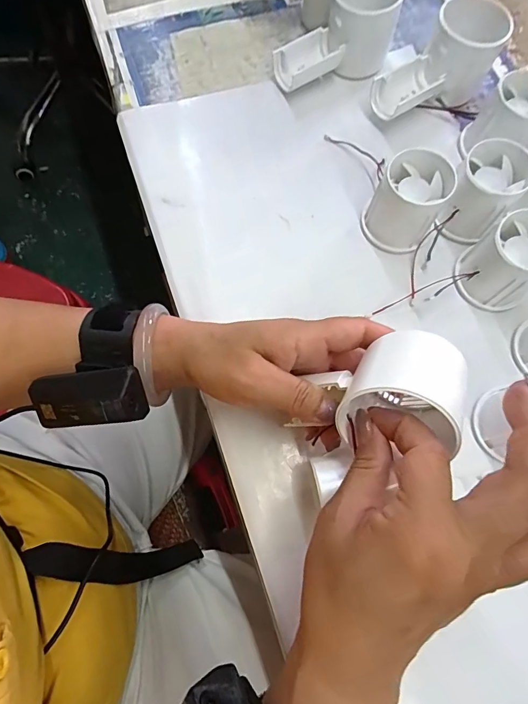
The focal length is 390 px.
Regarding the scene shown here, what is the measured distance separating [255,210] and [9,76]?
1406mm

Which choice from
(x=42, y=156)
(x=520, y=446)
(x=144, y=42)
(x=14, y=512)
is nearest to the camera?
(x=520, y=446)

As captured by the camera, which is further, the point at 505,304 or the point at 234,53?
the point at 234,53

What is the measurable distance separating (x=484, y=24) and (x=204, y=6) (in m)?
0.261

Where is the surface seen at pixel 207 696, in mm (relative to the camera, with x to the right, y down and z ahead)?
(-24, 148, 151)

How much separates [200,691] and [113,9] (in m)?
0.559

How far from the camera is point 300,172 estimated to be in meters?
0.355

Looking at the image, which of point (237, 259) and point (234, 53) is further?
point (234, 53)

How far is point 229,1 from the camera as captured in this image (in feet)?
1.424

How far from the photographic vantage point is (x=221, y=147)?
0.362 m

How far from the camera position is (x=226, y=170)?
35.6cm

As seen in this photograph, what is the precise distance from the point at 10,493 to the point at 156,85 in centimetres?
38.5

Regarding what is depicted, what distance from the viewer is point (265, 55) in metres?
0.407

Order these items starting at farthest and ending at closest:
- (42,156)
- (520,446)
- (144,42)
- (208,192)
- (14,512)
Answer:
(42,156) > (144,42) > (208,192) > (14,512) > (520,446)

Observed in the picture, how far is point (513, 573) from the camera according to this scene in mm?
155

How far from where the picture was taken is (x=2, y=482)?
0.977 feet

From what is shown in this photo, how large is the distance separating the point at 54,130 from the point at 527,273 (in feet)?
4.608

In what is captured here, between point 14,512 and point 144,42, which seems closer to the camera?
point 14,512

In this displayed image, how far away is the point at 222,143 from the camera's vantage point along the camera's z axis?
1.193 ft

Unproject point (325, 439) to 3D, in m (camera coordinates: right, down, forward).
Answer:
(0.039, 0.057, 0.245)

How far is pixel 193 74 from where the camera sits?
0.394 m

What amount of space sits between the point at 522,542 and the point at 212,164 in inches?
13.68

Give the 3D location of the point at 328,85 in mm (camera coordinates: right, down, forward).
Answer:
(59, -244, 395)
